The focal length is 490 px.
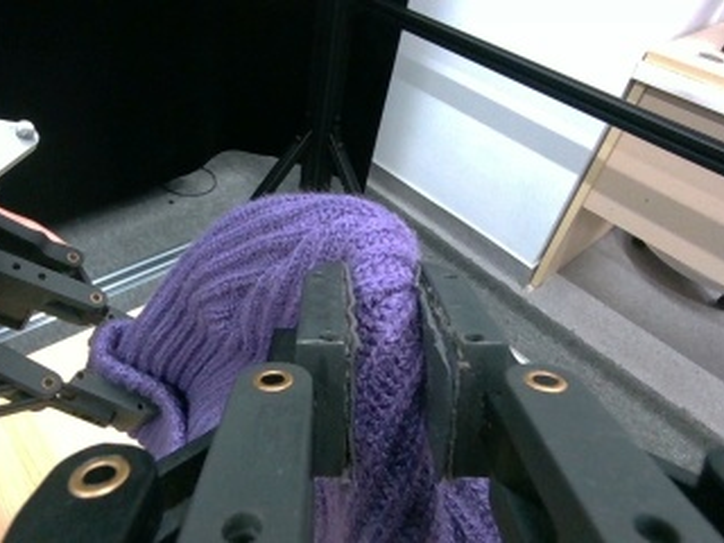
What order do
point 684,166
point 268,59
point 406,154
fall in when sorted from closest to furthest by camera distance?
point 684,166 < point 268,59 < point 406,154

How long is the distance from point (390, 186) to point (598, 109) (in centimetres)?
96.9

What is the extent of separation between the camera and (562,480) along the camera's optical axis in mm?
53

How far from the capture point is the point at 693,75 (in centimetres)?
104.7

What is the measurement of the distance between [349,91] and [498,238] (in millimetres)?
653

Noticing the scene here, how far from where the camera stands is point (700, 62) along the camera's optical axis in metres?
1.07

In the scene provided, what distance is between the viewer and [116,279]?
134.0 cm

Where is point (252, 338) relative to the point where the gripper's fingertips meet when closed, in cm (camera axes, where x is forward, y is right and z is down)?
(3.6, -3.7, 1.4)

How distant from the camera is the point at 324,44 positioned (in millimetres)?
1307

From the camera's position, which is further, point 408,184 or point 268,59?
point 408,184

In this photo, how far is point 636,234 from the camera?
130.0cm

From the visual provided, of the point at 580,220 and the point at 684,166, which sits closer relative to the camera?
the point at 684,166

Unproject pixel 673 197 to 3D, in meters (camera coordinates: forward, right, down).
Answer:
(1.206, 0.742, -0.176)

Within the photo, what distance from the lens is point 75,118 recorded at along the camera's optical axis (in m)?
1.28

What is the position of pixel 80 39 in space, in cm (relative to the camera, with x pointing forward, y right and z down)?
(117.9, -69.9, -57.6)

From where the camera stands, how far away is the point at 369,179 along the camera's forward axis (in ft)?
6.21

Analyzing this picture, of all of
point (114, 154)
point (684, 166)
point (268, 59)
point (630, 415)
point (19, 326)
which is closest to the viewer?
point (19, 326)

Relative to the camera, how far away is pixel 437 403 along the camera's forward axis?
0.09 m

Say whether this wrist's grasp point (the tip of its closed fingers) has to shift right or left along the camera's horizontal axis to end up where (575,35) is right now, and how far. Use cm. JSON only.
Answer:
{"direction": "right", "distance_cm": 49.2}

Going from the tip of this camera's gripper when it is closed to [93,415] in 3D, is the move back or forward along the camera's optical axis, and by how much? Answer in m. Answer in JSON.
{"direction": "forward", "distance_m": 0.085}

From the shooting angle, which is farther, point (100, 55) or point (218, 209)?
point (218, 209)

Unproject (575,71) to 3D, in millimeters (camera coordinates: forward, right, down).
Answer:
(1192, 509, -478)

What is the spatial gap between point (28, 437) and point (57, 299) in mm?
303

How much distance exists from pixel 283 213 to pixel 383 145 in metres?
1.70

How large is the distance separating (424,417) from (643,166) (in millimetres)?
1342

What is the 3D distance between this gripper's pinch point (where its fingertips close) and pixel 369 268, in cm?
0.8

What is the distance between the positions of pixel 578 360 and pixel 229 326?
1392 mm
